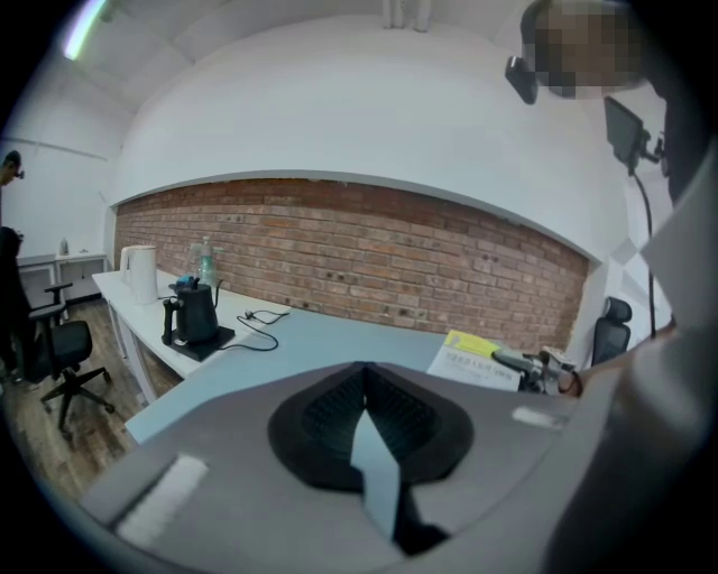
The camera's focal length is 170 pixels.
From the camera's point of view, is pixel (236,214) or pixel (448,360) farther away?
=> Pixel (236,214), I'd say.
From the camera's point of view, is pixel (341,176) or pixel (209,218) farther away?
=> Pixel (209,218), I'd say.
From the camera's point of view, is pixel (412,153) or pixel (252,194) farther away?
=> Pixel (252,194), I'd say.
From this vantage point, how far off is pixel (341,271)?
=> It's about 81.5 centimetres away.
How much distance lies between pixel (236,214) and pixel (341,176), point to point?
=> They're about 65.5 centimetres apart.
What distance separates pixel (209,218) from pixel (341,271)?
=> About 93.8 centimetres, straight-line.
